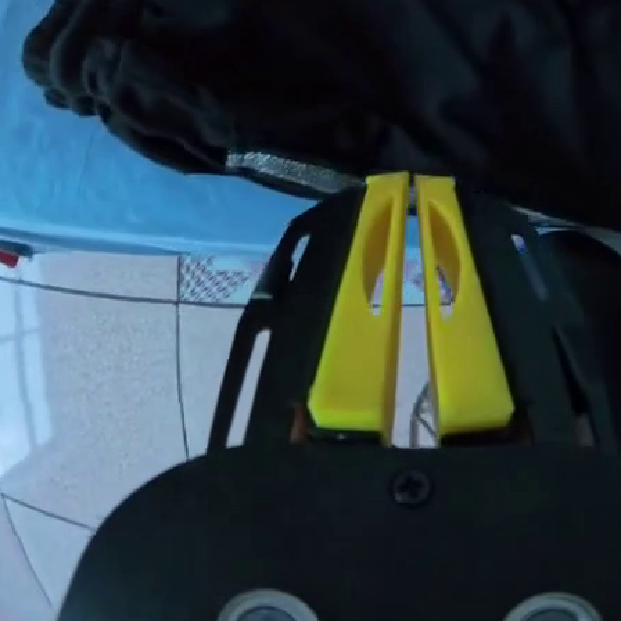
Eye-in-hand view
Operator: Is pixel [587, 97] or pixel [119, 462] the nearer one?
Robot: pixel [587, 97]
Operator: Quick one: pixel [191, 386] or pixel [331, 45], which is farther out from the camera?
Robot: pixel [191, 386]
Operator: Does pixel [173, 18] fall at a range of less than 10 cm from the camera? Answer yes or no.
Robot: no
Operator: Estimate the distance that separates pixel [173, 18] and pixel [196, 133]. Report lengths in centimetres.
Robot: 10.2 cm
Operator: Find the distance between pixel [175, 65] and the camera. Report lengths in centimetres.
Robot: 24.5 cm
Operator: Pixel [587, 97] and pixel [119, 462]: distance, in centimetres?
Robot: 149.4 cm
